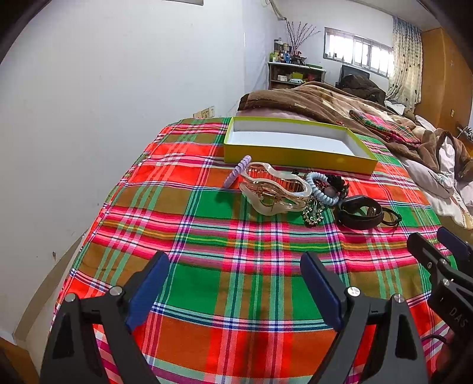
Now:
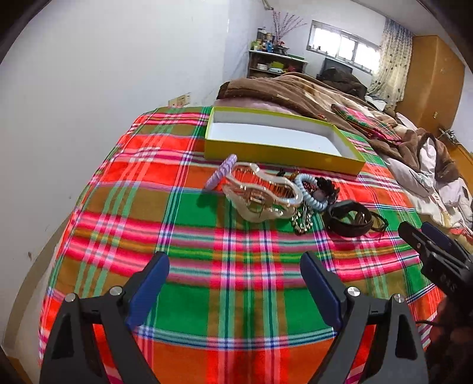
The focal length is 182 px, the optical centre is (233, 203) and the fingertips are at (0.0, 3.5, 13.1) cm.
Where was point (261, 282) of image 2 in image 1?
[270, 267]
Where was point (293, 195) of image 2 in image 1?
[303, 190]
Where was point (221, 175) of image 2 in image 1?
[237, 173]
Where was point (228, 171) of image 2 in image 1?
[242, 169]
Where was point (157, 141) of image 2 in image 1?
[181, 148]
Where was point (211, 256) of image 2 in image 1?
[225, 243]
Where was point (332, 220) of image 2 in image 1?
[341, 213]
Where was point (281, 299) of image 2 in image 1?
[289, 285]
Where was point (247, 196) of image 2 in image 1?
[260, 191]
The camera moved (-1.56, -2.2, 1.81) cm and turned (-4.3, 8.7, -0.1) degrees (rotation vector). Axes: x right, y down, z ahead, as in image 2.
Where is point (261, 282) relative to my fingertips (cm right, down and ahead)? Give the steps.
Match in image 1: (270, 267)
Lens distortion: small
Without the rotation = (270, 267) rotated by (4.3, -8.7, 0.1) degrees = (241, 251)
Parallax in y = 251 − 282 = -31 px
Pixels from centre = 251 − 203 = 48 px
Depth = (focal length × move down − pixels from centre × move ahead) / parallax = (182 × (-2.2) − 48 × 1.81) / (-31) = (-400.4 − 86.88) / (-31) = -487.28 / (-31) = 15.7 cm
Right of the camera ≈ 2.6 cm
Down from the camera ≈ 7.3 cm
From the fingertips = (right, down, depth) − fingertips = (2.6, 7.3, 15.7) − (0.0, 3.5, 13.1) = (2.6, 3.8, 2.6) cm
Is that point where the fingertips would close? no
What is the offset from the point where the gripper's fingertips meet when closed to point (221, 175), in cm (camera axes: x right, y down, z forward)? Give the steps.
Match in image 1: (237, 173)
Lens distortion: small
Without the rotation = (237, 173) rotated by (4.3, -8.7, 0.1) degrees = (209, 158)
Parallax in y = 158 − 175 = -17 px
Pixels from centre = 158 − 203 = -45 px
Depth = (focal length × move down − pixels from centre × move ahead) / parallax = (182 × (-2.2) − (-45) × 1.81) / (-17) = (-400.4 − (-81.45)) / (-17) = -318.95 / (-17) = 18.8 cm
Right of the camera = (x − centre x) × depth / focal length = (221 − 233) × 18.8 / 182 = -1.2 cm
Down from the camera = (y − centre y) × depth / focal length = (175 − 203) × 18.8 / 182 = -2.9 cm
From the fingertips = (right, down, depth) − fingertips = (-1.2, -2.9, 18.8) − (0.0, 3.5, 13.1) = (-1.2, -6.4, 5.7) cm
Is that point where the fingertips would close? no
